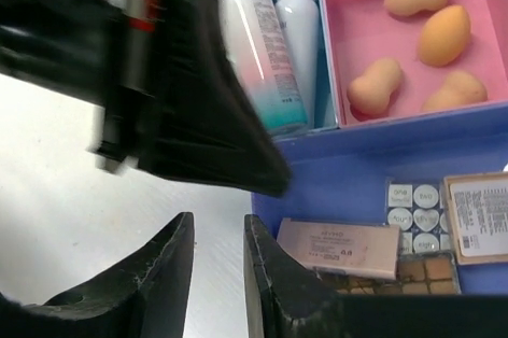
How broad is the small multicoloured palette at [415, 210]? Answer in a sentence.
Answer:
The small multicoloured palette at [415, 210] has a width of 46 millimetres.
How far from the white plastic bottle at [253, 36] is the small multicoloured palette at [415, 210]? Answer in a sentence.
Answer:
Between the small multicoloured palette at [415, 210] and the white plastic bottle at [253, 36], the distance is 199 millimetres.
